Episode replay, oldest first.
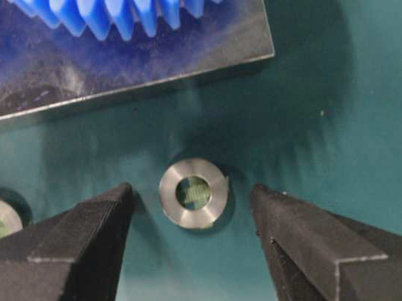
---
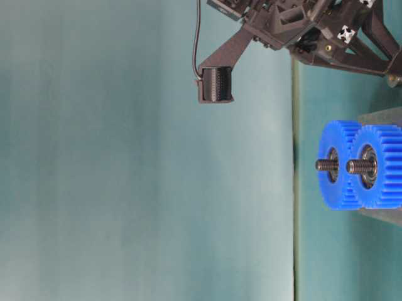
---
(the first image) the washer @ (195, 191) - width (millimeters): 24
